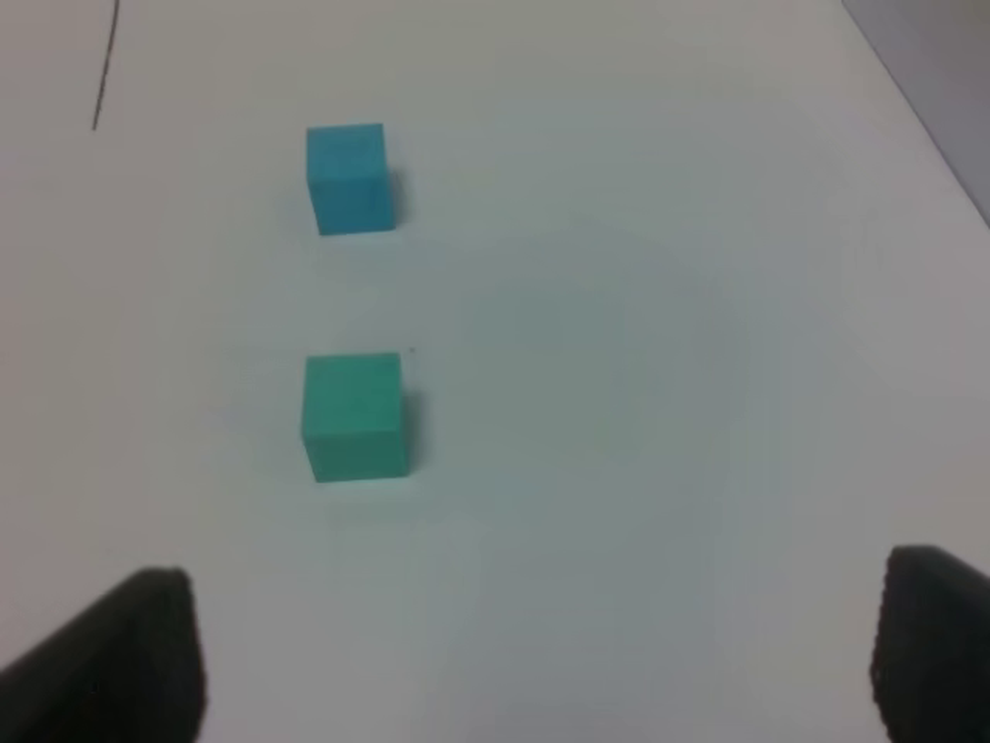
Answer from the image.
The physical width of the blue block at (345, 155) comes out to 40 millimeters.
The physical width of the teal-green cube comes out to 41 millimeters.
